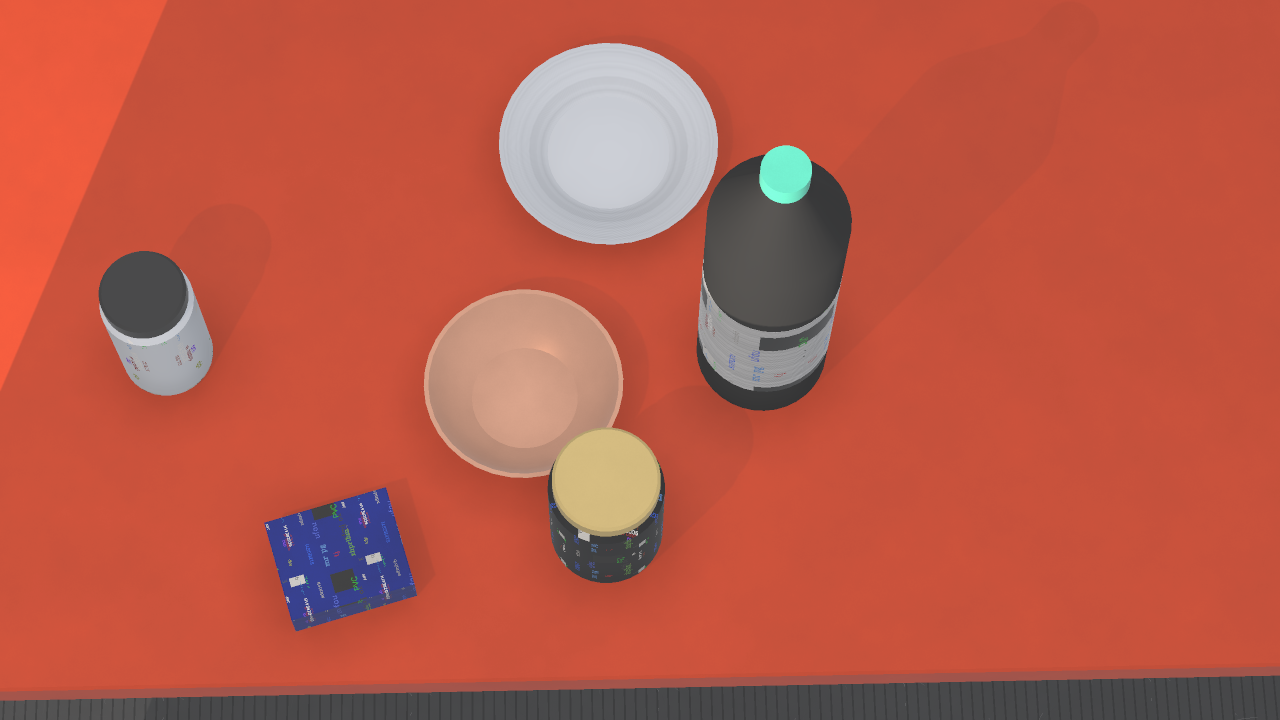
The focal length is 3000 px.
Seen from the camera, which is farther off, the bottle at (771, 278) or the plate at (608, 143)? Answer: The plate.
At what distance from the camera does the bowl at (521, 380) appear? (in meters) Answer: Roughly 2.02 meters.
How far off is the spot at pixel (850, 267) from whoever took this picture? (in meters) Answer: Roughly 2.05 meters.
